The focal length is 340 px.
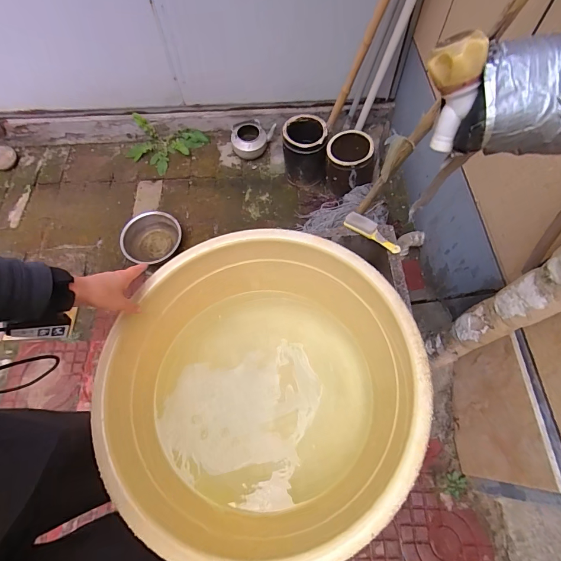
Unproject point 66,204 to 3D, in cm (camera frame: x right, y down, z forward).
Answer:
(-92.1, -32.8, 148.4)

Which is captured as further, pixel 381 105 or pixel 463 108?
pixel 381 105

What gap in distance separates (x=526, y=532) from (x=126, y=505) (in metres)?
0.976

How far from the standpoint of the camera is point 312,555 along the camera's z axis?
1.379 feet

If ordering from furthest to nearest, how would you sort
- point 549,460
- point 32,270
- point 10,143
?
point 10,143
point 549,460
point 32,270

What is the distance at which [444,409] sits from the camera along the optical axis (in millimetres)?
1042

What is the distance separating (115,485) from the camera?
471mm

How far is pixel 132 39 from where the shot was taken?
1485mm

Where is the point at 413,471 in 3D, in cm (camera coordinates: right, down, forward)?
(17.1, 24.6, 44.2)

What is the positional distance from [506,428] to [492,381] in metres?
0.111

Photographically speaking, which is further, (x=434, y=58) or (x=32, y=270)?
(x=32, y=270)

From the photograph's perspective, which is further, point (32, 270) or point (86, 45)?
point (86, 45)

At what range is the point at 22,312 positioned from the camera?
38.8 cm

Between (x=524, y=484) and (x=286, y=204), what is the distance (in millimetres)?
1164

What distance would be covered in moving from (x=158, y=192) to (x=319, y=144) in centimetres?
73.8

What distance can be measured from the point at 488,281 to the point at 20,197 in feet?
5.994

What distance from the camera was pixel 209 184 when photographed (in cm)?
155.2

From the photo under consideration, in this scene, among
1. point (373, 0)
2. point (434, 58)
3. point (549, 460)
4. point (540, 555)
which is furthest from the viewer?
point (373, 0)

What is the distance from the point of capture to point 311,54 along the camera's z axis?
1680 mm

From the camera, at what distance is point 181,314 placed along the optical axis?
694mm

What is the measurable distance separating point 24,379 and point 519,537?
60.14 inches

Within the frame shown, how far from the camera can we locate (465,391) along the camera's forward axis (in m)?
0.972

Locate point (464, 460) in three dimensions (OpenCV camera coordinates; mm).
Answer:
(529, 516, 989)
